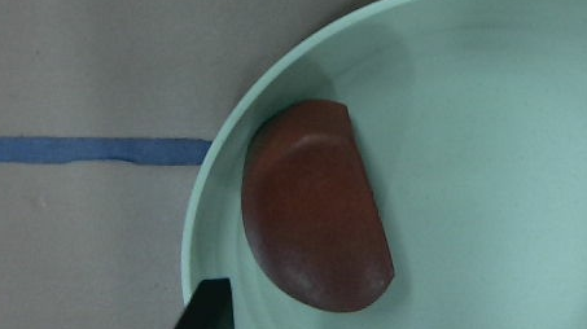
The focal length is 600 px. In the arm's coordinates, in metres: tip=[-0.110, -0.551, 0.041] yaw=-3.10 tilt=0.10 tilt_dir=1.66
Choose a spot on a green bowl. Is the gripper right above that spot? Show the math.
Green bowl: pixel (552, 136)
Where the gripper would land: (400, 209)
Error right in the image ≈ 0.052 m
Error up in the image ≈ 0.026 m
Image right, in the arm's axes = (cos(yaw), sin(yaw)) = (cos(-3.10), sin(-3.10)) = (-0.999, -0.042)
Image up, in the arm's axes = (-sin(yaw), cos(yaw)) = (0.042, -0.999)
Move = error right · image right + error up · image up = 0.052 · (-0.999, -0.042) + 0.026 · (0.042, -0.999) = (-0.051, -0.028) m
Goal = tip + move = (-0.110, -0.551) + (-0.051, -0.028) = (-0.161, -0.579) m
Length of the move = √((-0.051)² + (-0.028)²) = 0.058 m
Lined up (within 0.02 m)? 0.058 ≥ 0.02, so no
